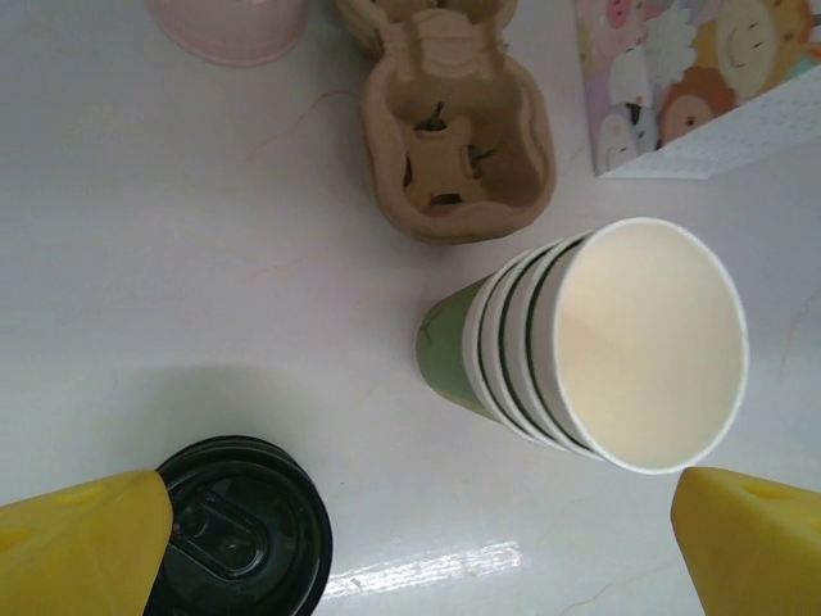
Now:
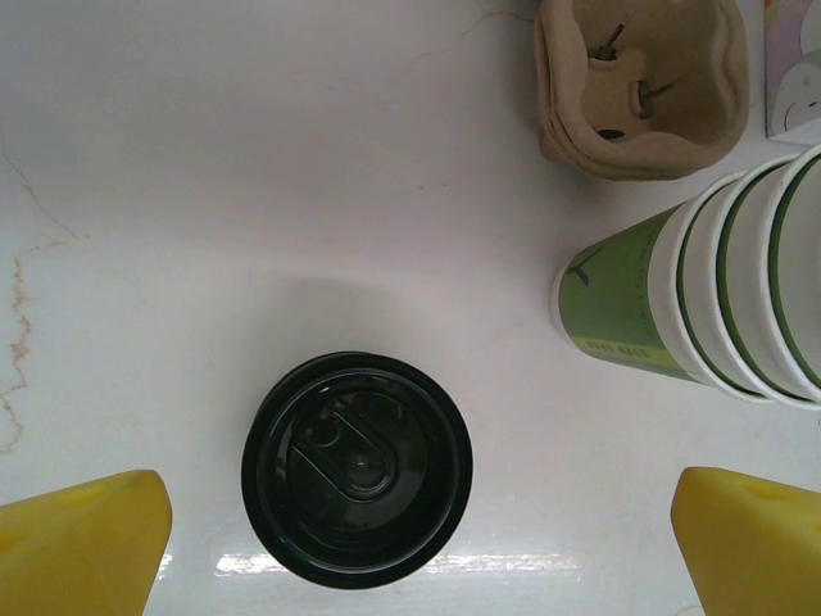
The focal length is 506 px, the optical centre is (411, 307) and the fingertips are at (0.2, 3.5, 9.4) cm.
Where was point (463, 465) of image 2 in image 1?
[323, 534]
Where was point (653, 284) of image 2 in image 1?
[465, 356]
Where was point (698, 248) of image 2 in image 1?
[489, 330]
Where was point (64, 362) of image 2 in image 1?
out of view
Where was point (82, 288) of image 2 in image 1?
out of view
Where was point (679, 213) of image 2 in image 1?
[481, 292]
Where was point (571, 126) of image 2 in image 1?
[395, 208]
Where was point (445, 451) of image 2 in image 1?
[307, 522]
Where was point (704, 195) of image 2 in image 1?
[497, 276]
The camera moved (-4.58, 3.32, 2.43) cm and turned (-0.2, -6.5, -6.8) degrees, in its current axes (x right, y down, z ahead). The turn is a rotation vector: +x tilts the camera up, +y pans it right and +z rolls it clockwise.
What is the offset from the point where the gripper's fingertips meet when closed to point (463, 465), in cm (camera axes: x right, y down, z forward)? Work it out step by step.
Match in image 1: (323, 534)
Lens distortion: small
Without the rotation = (323, 534) rotated by (0.2, 6.5, 6.8) degrees = (356, 520)
Disparity in x = 356 − 463 = -107 px
Pixels from centre = 356 − 411 = -55 px
Depth = (focal length × move right − pixels from centre × move ahead) ÷ disparity = (506 × (-4.58) − (-55) × 2.43) ÷ (-107) = (-2317.48 − (-133.65)) ÷ (-107) = -2183.83 ÷ (-107) = 20.4 cm
Right of the camera = (x − centre x) × depth ÷ focal length = (463 − 411) × 20.4 ÷ 506 = 2.1 cm
Down from the camera = (y − centre y) × depth ÷ focal length = (465 − 307) × 20.4 ÷ 506 = 6.4 cm
From the fingertips = (right, down, depth) − fingertips = (2.1, 6.4, 20.4) − (0.2, 3.5, 9.4) = (1.9, 2.9, 11.0) cm
Would closing now pinch that exact spot? no
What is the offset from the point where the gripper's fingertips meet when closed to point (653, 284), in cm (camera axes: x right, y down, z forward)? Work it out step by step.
Match in image 1: (465, 356)
Lens distortion: small
Without the rotation = (465, 356) rotated by (0.2, 6.5, 6.8) degrees = (518, 365)
Disparity in x = 518 − 653 = -135 px
Pixels from centre = 518 − 411 = 107 px
Depth = (focal length × move right − pixels from centre × move ahead) ÷ disparity = (506 × (-4.58) − 107 × 2.43) ÷ (-135) = (-2317.48 − 260.01) ÷ (-135) = -2577.49 ÷ (-135) = 19.1 cm
Right of the camera = (x − centre x) × depth ÷ focal length = (653 − 411) × 19.1 ÷ 506 = 9.1 cm
Down from the camera = (y − centre y) × depth ÷ focal length = (284 − 307) × 19.1 ÷ 506 = -0.9 cm
From the fingertips = (right, down, depth) − fingertips = (9.1, -0.9, 19.1) − (0.2, 3.5, 9.4) = (8.9, -4.4, 9.7) cm
Would closing now pinch that exact spot? no
